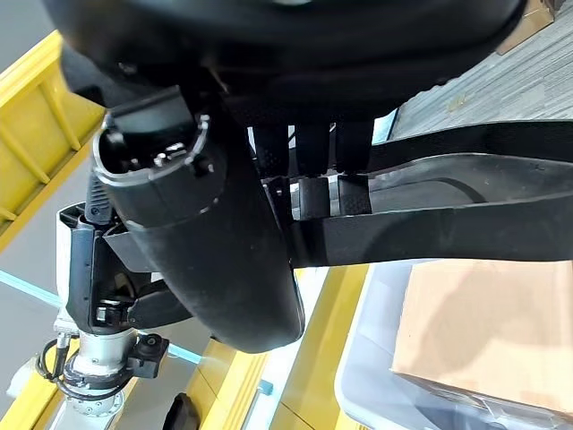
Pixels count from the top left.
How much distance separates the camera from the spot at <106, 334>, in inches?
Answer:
approx. 9.4 in
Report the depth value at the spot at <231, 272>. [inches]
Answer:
approx. 2.7 in
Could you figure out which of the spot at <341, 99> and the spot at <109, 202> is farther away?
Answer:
the spot at <109, 202>
